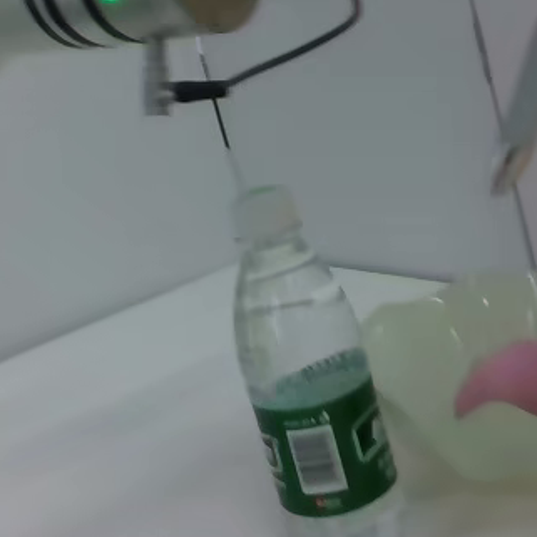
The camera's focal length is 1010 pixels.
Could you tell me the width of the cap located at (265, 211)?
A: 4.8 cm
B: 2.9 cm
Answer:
B
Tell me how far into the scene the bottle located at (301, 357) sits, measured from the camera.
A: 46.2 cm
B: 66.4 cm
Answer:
A
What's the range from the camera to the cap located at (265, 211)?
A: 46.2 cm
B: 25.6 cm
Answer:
A
